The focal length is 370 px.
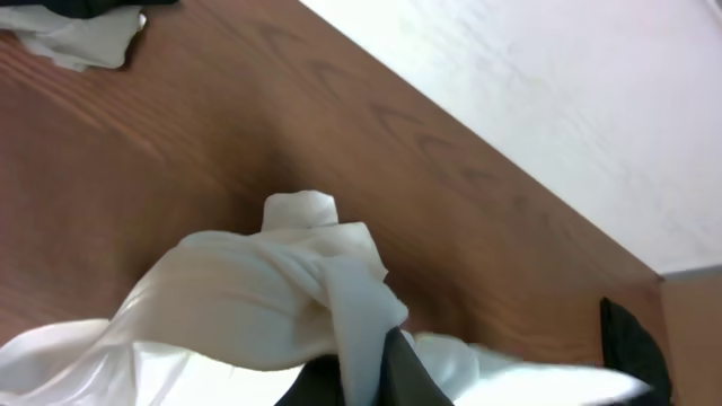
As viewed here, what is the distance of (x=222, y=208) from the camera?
0.399m

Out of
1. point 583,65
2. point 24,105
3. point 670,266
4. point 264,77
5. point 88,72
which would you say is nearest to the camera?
point 24,105

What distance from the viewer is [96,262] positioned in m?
0.323

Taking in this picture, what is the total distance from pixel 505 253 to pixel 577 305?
20.8cm

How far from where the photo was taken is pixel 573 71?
0.558 m

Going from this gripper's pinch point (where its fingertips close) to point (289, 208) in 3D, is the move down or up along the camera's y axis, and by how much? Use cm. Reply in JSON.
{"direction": "up", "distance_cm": 2.8}

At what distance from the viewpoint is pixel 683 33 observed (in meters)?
0.480

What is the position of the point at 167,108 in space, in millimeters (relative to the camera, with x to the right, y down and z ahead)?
(-217, -104, 403)

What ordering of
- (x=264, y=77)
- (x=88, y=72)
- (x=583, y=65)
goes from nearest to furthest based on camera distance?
1. (x=88, y=72)
2. (x=264, y=77)
3. (x=583, y=65)

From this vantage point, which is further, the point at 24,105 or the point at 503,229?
the point at 503,229

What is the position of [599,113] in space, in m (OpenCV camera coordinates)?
(0.392, -0.149, 0.604)

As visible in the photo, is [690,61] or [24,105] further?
[690,61]

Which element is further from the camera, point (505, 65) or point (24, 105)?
point (505, 65)

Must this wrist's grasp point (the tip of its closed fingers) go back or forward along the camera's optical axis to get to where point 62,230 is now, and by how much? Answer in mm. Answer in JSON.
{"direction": "forward", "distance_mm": 222}

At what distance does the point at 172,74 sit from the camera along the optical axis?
1.377 ft

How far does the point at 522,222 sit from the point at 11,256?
0.711 meters

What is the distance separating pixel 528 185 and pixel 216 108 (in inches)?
24.00

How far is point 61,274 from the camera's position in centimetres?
30.7

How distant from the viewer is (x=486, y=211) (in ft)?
2.123

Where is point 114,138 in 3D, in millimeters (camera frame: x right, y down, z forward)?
(-250, -65, 365)

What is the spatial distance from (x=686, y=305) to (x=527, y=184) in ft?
1.705

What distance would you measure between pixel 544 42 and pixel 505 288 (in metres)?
0.385

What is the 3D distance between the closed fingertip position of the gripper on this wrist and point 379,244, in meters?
0.402

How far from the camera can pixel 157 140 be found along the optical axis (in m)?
0.387

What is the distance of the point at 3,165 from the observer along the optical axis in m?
0.311

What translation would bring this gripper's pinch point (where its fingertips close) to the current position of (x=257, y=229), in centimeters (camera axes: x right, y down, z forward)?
(-11.9, -0.4, 31.8)

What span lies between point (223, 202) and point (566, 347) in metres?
0.620
